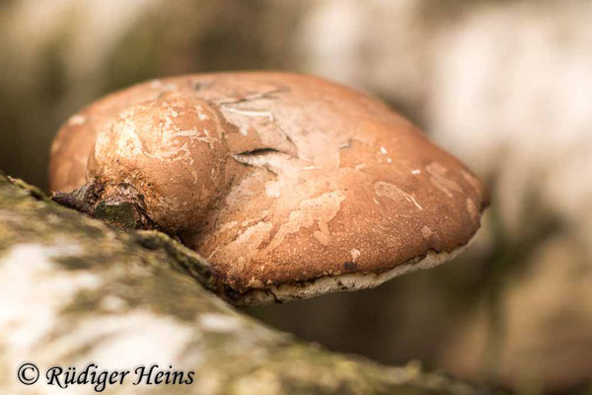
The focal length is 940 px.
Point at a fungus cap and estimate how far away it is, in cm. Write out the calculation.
Pixel: (278, 179)
Edges: (59, 131), (477, 223)
Apparent size = sqrt((477 - 59)^2 + (223 - 131)^2) = 428 px
Real size ≈ 11.5 cm
Depth = focal length * real size / apparent size = 940 * 11.5 / 428 = 25.3 cm
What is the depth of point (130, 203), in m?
0.245
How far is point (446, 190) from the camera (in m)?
0.271
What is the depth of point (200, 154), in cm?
24.7
